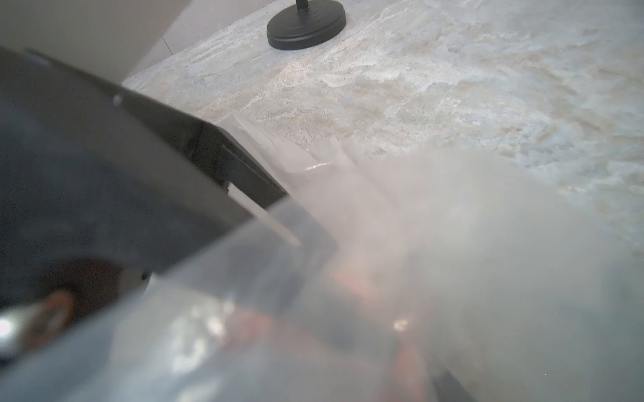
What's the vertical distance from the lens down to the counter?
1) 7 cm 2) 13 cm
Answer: 2)
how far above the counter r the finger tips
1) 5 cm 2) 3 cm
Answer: 2)
